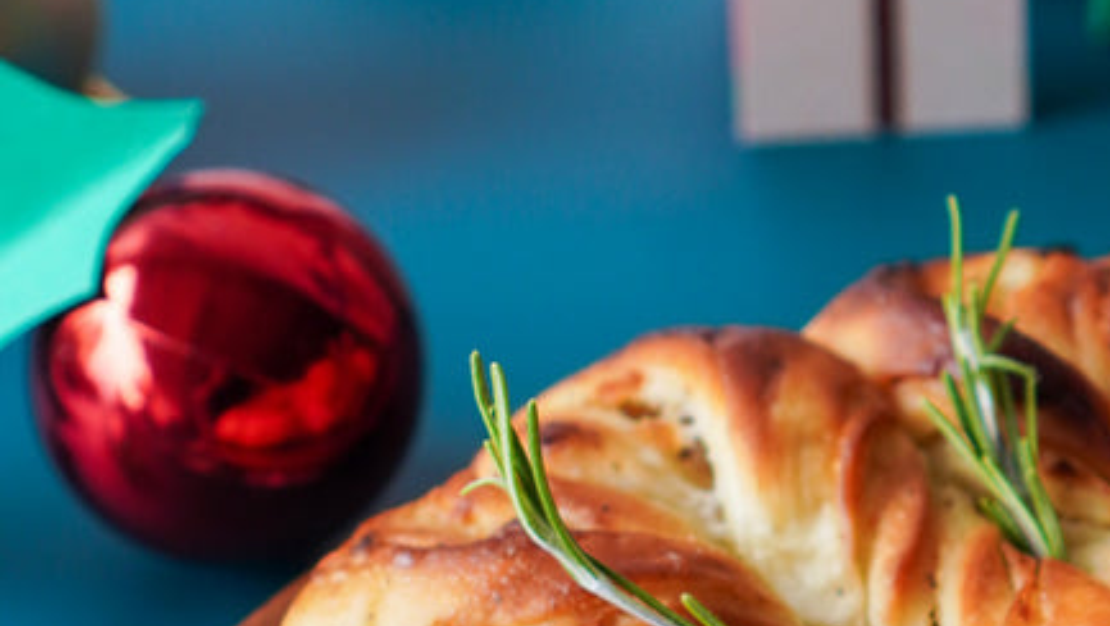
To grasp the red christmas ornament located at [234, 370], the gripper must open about 5.9 cm.
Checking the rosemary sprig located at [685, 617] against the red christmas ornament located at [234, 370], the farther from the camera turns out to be the red christmas ornament.
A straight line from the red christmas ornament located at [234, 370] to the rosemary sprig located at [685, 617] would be 13.5 cm long.
